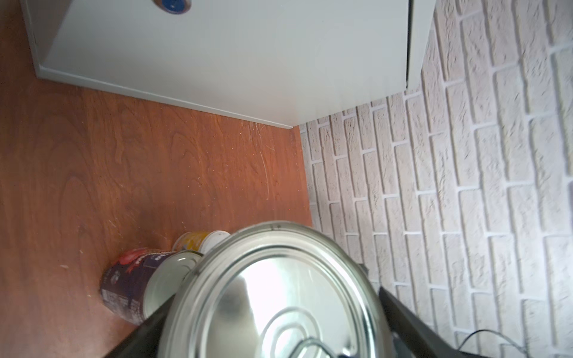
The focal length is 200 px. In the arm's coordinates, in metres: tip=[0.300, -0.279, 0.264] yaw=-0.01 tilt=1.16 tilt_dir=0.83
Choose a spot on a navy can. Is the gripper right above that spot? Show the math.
Navy can: pixel (130, 278)
Spot straight below the gripper: (279, 303)
Gap right in the picture ≈ 0.012 m, ignoring height (the point only appears left of the landing spot because of the viewpoint)
Gap up in the picture ≈ -0.001 m
Picture right, in the arm's axes = (cos(yaw), sin(yaw)) = (cos(-0.01), sin(-0.01)) = (1.000, -0.010)
Picture up, in the arm's axes = (-sin(yaw), cos(yaw)) = (0.010, 1.000)
Move = gap right * picture right + gap up * picture up = 0.012 * (1.000, -0.010) + (-0.001) * (0.010, 1.000) = (0.012, -0.001) m
Goal = tip + move = (0.300, -0.279) + (0.012, -0.001) = (0.312, -0.280) m
Distance to move = sqrt(0.012^2 + (-0.001)^2) = 0.012 m
Lined up (within 0.02 m)? 0.012 < 0.02, so yes
